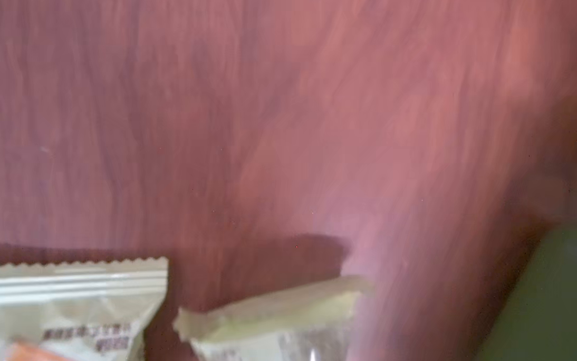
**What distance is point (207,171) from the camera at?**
0.094 m.

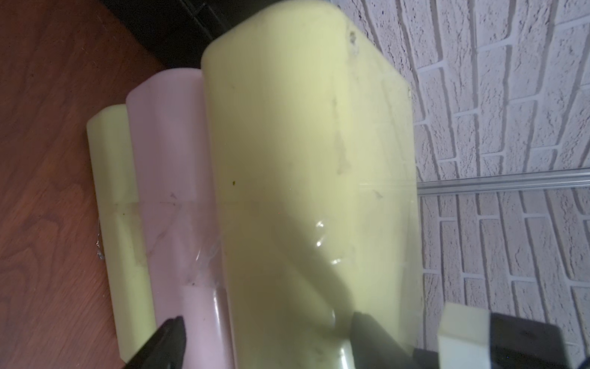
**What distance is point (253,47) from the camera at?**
0.098 m.

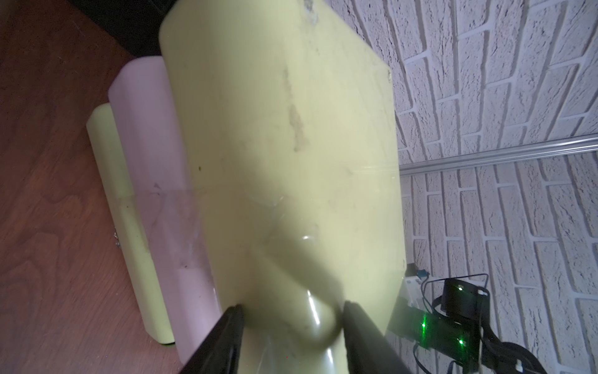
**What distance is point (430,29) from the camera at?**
0.394 m.

